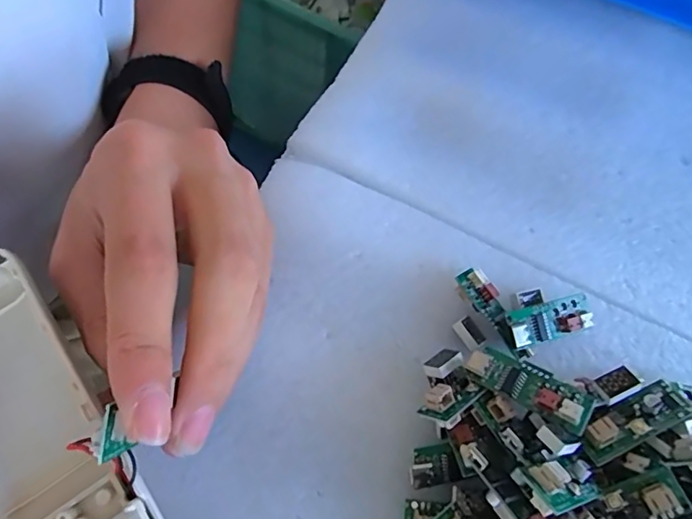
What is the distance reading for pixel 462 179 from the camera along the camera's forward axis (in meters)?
0.228

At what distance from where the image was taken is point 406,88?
0.255 metres

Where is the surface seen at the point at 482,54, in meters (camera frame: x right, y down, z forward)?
(0.070, -0.105, 0.265)

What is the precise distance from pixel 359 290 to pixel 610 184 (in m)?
0.125

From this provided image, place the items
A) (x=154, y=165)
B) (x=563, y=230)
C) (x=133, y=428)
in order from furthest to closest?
(x=563, y=230), (x=154, y=165), (x=133, y=428)

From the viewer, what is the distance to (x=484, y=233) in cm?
21.7

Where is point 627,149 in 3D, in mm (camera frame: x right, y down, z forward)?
(132, -51, 242)

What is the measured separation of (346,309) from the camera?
0.203 m

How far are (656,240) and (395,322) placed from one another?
4.76 inches

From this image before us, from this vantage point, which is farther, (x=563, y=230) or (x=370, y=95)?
(x=370, y=95)

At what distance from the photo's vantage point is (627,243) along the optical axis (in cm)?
22.1

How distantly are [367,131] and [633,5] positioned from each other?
6.41 inches

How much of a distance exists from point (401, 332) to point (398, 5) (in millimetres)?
184

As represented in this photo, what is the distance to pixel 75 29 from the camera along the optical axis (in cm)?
22.1

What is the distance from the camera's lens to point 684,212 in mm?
229

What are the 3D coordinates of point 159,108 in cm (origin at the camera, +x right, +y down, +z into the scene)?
(-9.2, -7.4, 25.5)

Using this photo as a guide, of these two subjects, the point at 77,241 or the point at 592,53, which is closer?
the point at 77,241

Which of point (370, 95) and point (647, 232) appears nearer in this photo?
point (647, 232)

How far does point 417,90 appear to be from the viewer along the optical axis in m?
0.255

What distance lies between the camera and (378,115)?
0.246 meters

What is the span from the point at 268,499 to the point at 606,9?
285 millimetres

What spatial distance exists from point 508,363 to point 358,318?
0.058 m

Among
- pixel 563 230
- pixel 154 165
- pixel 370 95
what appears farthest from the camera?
pixel 370 95
